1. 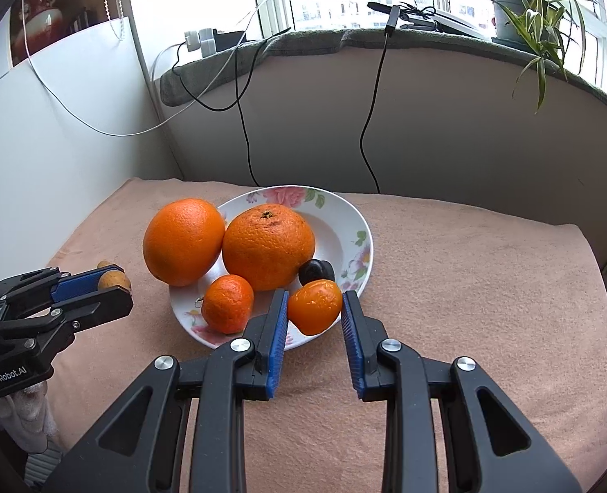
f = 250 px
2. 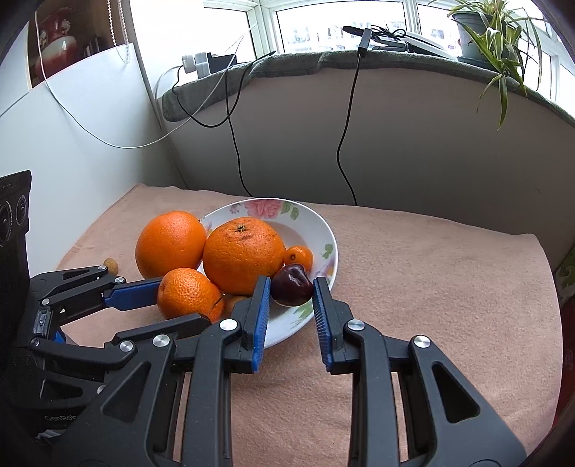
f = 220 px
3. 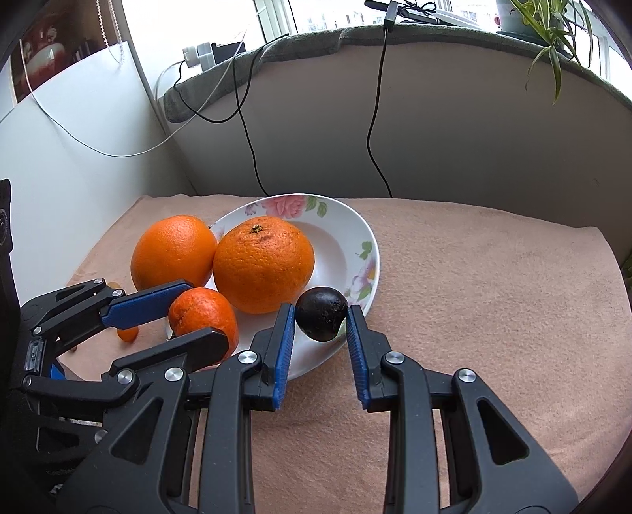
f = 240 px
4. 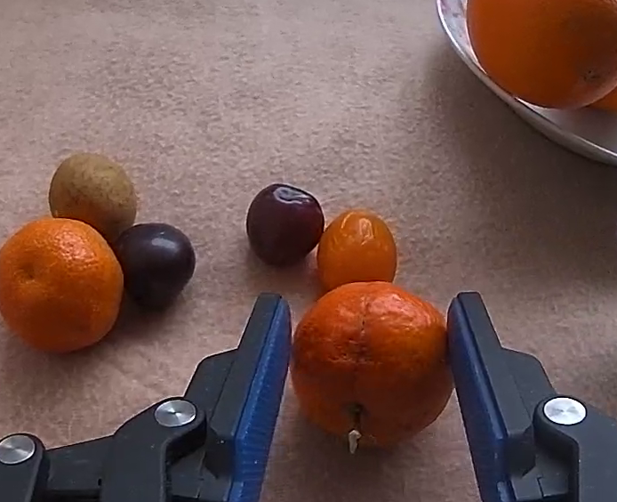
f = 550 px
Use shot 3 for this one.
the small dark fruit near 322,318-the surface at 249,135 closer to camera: The small dark fruit near 322,318.
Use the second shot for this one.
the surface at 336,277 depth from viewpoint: 20.3 centimeters.
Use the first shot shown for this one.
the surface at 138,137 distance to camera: 45.5 centimeters.
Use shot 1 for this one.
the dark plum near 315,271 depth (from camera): 17.7 centimeters.
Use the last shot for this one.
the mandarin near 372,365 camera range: 11.5 centimeters.
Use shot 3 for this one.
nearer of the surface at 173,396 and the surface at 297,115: The surface at 173,396.
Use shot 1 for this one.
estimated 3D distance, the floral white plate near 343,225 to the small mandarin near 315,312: 12.5 centimeters.
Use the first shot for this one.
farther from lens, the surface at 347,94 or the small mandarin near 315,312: The surface at 347,94.
